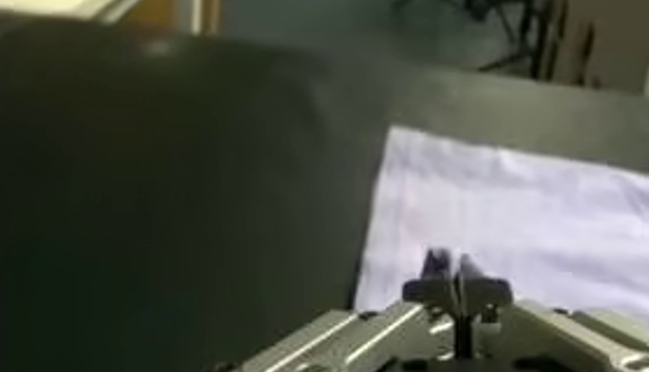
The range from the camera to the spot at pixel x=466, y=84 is 24.1 inches.
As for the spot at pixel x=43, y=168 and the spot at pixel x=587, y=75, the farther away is the spot at pixel x=587, y=75.
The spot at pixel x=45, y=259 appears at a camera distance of 15.0 inches.
